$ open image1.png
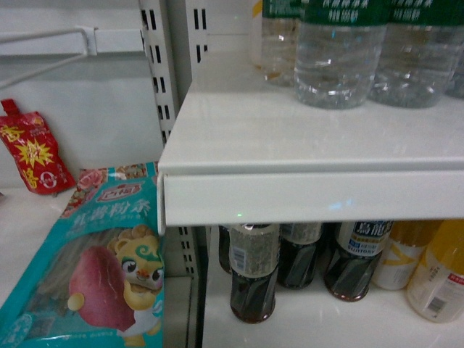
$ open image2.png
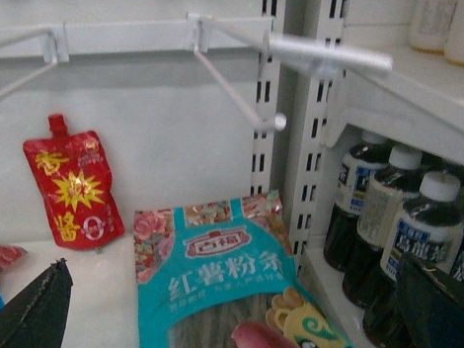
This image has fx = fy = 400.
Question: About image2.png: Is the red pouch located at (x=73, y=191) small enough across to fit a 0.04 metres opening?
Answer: nope

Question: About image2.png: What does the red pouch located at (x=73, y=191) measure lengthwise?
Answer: 0.175 metres or so.

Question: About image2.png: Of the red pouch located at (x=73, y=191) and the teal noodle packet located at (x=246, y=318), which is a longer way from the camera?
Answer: The red pouch is further away.

